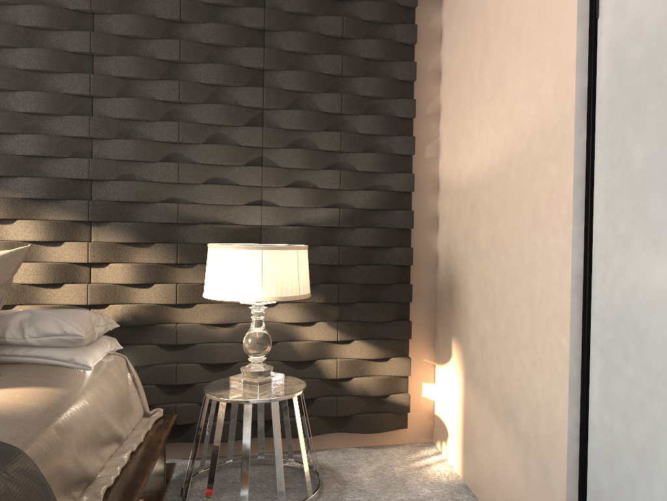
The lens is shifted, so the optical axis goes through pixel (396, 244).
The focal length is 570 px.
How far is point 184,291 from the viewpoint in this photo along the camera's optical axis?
9.28 ft

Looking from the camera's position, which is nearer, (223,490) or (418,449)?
(223,490)

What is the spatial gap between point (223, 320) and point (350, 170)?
3.30 feet

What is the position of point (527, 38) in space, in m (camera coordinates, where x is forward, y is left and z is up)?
(2.11, -0.48, 0.76)

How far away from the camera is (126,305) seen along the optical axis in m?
2.76

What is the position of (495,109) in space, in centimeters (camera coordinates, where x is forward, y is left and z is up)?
(240, -42, 57)

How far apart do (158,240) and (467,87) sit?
168 centimetres

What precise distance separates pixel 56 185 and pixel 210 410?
128 cm

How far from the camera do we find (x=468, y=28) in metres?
2.76

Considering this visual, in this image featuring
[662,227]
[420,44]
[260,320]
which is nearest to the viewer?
[662,227]

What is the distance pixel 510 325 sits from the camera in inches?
87.4

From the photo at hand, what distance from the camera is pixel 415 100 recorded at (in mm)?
3084

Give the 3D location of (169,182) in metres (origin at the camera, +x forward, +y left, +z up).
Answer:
(2.84, 1.13, 0.31)

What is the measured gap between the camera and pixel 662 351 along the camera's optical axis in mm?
1438

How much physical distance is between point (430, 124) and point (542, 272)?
1486 mm

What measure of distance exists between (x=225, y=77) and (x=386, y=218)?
3.55 feet

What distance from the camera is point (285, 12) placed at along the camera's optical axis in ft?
9.63

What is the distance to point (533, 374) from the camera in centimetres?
202

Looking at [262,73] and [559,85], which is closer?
[559,85]

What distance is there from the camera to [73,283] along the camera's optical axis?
274cm

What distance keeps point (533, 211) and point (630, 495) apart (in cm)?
95

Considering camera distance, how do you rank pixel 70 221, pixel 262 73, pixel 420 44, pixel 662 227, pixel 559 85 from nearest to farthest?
pixel 662 227
pixel 559 85
pixel 70 221
pixel 262 73
pixel 420 44

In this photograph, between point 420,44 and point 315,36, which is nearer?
point 315,36
